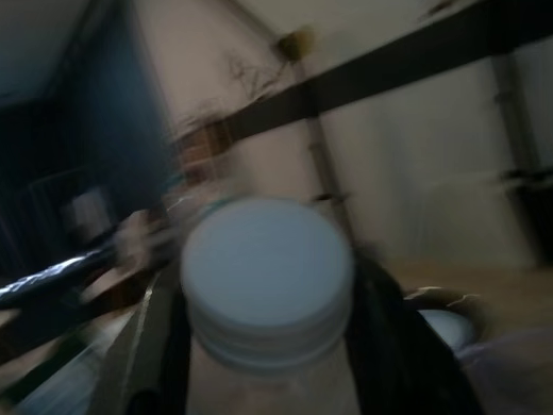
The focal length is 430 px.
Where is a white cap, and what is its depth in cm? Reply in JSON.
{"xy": [266, 279], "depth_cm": 8.1}
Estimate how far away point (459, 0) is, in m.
0.869
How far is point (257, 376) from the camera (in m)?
0.078
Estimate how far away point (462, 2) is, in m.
0.869
